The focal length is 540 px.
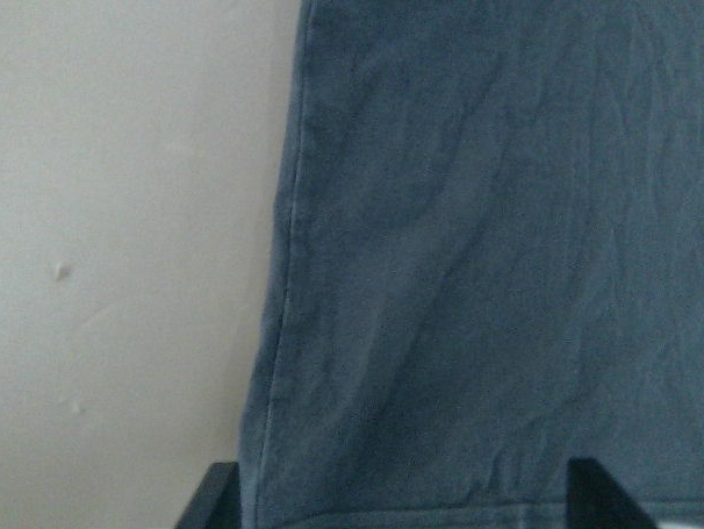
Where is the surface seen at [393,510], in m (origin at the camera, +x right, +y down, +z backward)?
(0.015, 0.091, -0.198)

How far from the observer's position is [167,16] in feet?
0.659

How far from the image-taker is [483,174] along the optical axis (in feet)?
0.788

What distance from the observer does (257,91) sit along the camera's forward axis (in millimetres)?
209

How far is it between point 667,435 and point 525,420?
0.085 meters

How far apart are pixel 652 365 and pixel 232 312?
19.9cm

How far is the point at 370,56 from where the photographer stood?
22.9cm

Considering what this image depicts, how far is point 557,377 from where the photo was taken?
0.769 feet

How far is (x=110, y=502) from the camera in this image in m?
0.170

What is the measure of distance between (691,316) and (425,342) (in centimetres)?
15.6

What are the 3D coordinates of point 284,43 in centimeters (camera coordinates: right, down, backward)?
(-2.7, -8.8, -21.8)

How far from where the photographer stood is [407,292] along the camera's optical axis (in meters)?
0.211

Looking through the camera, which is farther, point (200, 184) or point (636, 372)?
point (636, 372)

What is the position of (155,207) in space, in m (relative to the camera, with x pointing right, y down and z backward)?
(-0.067, -0.019, -0.186)

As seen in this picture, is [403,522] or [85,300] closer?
[85,300]

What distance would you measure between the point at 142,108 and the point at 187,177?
0.028 metres

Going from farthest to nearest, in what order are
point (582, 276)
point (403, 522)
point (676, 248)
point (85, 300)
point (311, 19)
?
1. point (676, 248)
2. point (582, 276)
3. point (311, 19)
4. point (403, 522)
5. point (85, 300)

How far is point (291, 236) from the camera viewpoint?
0.662ft

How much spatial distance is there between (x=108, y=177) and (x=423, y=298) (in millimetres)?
122

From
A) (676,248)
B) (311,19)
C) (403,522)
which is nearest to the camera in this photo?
(403,522)

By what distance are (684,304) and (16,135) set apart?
0.984ft

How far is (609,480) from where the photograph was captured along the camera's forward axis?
11.9 cm

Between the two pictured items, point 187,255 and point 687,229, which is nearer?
point 187,255
